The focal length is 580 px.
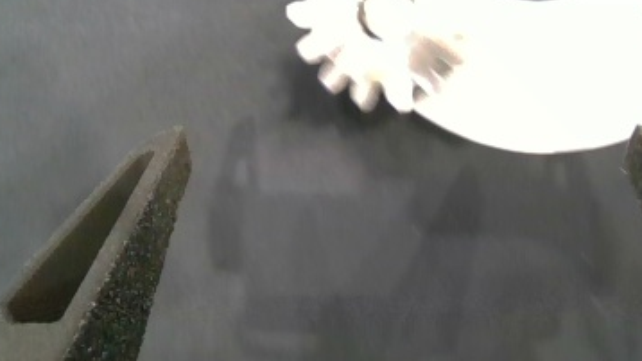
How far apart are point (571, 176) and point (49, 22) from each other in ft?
0.588

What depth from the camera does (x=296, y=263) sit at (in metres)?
0.202

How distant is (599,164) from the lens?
18.0cm

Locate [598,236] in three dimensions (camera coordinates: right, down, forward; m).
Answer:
(0.090, 0.018, 0.184)

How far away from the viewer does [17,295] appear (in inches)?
3.31

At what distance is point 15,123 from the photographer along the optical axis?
207 millimetres

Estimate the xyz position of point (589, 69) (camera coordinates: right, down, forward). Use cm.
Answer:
(8.1, -3.4, 17.0)

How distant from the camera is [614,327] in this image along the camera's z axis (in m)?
0.189

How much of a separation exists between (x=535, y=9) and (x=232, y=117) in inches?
3.99

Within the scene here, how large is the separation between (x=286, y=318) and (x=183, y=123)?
0.249 ft

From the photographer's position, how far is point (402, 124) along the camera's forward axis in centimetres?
18.6

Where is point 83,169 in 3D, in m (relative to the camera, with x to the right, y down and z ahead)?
(-0.082, -0.004, 0.207)

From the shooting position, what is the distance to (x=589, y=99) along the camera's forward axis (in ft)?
0.565

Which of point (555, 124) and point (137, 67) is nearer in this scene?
point (555, 124)

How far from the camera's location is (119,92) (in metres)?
0.199

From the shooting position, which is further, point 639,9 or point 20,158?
point 20,158

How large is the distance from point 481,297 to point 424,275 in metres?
0.021

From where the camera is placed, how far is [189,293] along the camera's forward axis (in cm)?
21.0

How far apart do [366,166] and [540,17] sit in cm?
7.1

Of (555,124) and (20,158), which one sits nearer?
(555,124)

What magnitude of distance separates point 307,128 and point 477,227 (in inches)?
2.55
